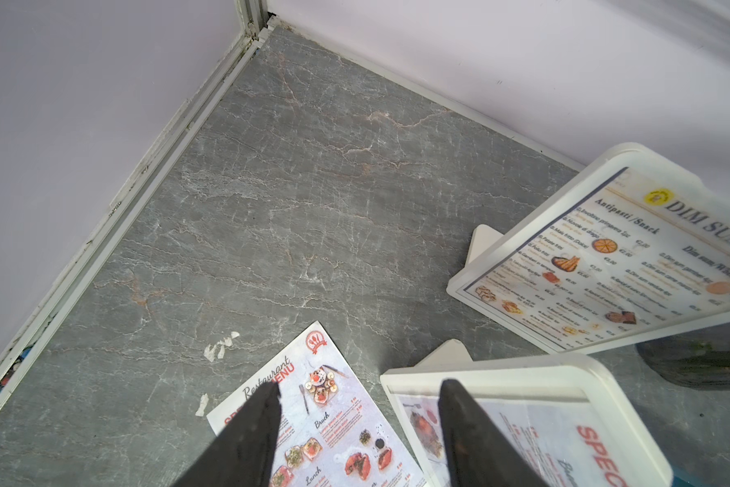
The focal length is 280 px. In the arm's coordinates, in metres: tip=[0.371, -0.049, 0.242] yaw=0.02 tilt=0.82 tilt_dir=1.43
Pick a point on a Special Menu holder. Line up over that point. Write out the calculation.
Special Menu holder: pixel (619, 268)
Spot straight below the gripper: (320, 361)
Offset right in the picture: about 0.238 m
Offset up in the picture: about 0.070 m
Picture right, in the arm's axes = (cos(yaw), sin(yaw)) = (cos(0.02), sin(0.02)) = (1.000, 0.020)
Picture up, in the arm's axes = (-sin(yaw), cos(yaw)) = (-0.020, 1.000)
Move = offset right * picture right + offset up * picture up = 0.238 * (1.000, 0.020) + 0.070 * (-0.020, 1.000) = (0.237, 0.075) m
Target = tip + move = (0.371, -0.049) + (0.237, 0.075) = (0.608, 0.026) m
Distance to move = sqrt(0.237^2 + 0.075^2) = 0.249 m
Lined up already (within 0.02 m)? 0.249 >= 0.02, so no
